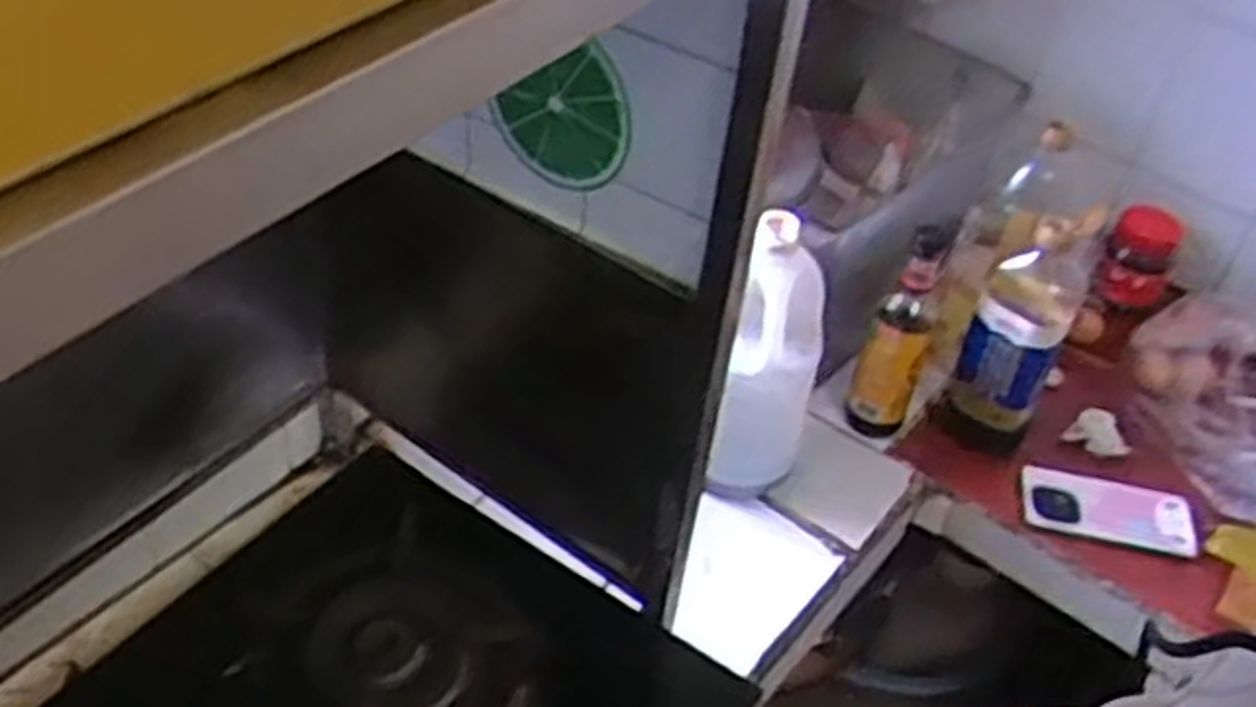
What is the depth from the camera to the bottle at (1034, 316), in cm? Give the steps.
Edge pixels: (1095, 207), (984, 450)
Actual span across the view ≈ 25.1 cm
Span in the image = √((1095 - 984)² + (450 - 207)²) = 267 px
Focal length ≈ 1210 px
Distance = focal length · actual span / span in the image = 1210 · 25.1 / 267 = 113.7 cm
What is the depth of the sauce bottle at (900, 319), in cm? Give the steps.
Edge pixels: (936, 226), (866, 435)
Actual span across the view ≈ 21.0 cm
Span in the image = √((936 - 866)² + (435 - 226)²) = 220 px
Distance = focal length · actual span / span in the image = 1210 · 21.0 / 220 = 115.5 cm
